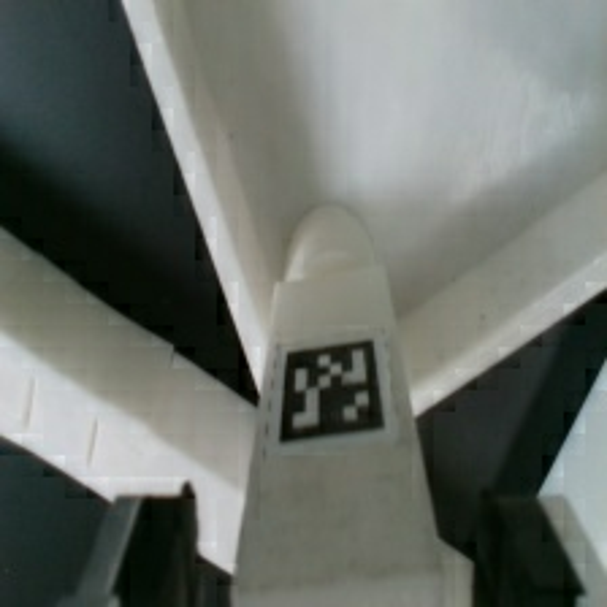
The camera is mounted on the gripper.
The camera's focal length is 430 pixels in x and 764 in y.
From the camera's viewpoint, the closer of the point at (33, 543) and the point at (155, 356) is the point at (155, 356).
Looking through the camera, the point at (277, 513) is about 7.1 cm away.
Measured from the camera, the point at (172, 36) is 11.6 cm away.
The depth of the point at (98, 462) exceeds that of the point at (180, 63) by 2.1 cm.
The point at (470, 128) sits 14.3 cm from the camera.
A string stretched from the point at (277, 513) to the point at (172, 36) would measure 8.1 cm.
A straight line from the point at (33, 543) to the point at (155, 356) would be 8.6 cm long.
